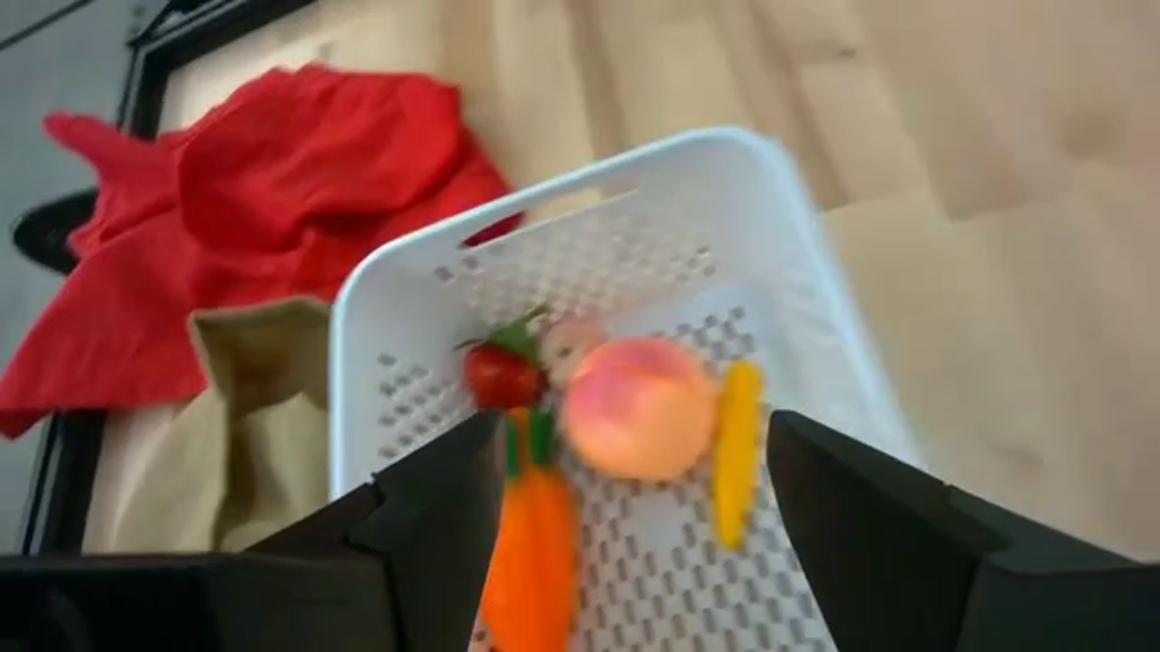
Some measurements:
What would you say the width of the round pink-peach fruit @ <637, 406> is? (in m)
about 0.053 m
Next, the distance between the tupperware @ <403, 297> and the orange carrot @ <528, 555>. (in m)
about 0.098 m
